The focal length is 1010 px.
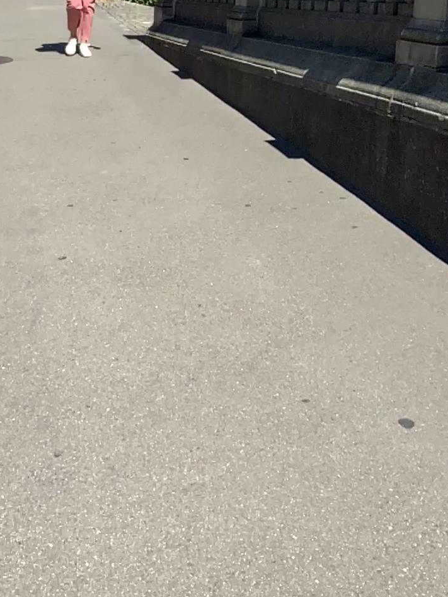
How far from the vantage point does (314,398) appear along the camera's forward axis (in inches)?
115

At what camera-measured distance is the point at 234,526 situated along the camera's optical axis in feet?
7.69

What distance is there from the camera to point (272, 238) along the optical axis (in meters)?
4.21

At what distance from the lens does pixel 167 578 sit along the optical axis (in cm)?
217

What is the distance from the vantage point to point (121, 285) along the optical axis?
3.72 metres

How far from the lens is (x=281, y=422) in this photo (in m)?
2.80

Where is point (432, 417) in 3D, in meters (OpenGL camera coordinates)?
(0.57, -0.33, -2.83)

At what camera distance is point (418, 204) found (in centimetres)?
432

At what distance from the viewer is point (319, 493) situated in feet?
8.12

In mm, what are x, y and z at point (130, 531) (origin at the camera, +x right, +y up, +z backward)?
(-214, -529, -2320)

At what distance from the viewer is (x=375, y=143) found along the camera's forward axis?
4.76 meters

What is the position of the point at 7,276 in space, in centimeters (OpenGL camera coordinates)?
(-82, 8, -380)
